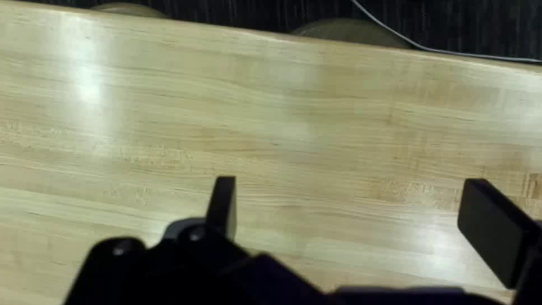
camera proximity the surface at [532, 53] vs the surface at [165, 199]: the surface at [165, 199]
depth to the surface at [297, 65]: 0.412 m
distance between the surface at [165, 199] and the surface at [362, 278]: 0.238 m
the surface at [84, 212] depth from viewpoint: 0.480 m
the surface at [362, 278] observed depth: 0.457 m
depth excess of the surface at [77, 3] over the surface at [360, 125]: 0.894 m
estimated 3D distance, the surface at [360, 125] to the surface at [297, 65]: 0.088 m
